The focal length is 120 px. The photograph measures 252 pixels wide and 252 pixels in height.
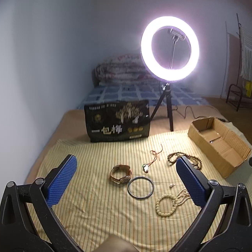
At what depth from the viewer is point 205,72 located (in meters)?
1.508

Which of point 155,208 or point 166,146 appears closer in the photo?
point 155,208

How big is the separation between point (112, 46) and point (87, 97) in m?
0.858

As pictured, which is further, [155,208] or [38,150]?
[38,150]

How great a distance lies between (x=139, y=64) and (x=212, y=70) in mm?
1420

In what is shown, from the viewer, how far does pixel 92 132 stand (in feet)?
1.391

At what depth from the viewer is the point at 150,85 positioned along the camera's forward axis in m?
1.136

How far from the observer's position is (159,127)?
52.2 centimetres

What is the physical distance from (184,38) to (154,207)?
0.556 meters

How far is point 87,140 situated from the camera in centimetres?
46.3

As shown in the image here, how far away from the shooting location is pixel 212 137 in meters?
0.411

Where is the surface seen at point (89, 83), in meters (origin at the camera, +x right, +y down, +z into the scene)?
(-0.349, -0.403, 1.062)

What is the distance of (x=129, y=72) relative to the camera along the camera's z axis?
3.732ft

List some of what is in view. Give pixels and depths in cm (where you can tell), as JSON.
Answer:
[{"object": "brown watch", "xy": [120, 173], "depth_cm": 33.3}, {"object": "lit ring light", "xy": [169, 48]}, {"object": "dark bangle", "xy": [140, 187]}, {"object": "red cord", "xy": [145, 168]}, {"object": "cardboard box", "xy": [220, 140], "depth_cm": 39.8}, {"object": "black snack bag", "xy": [117, 121], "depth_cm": 42.9}]

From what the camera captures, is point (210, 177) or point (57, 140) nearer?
point (210, 177)

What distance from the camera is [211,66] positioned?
1.434m

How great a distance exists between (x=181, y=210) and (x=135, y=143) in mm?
281

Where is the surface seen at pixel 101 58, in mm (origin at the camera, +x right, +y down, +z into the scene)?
(-330, -900, 1393)
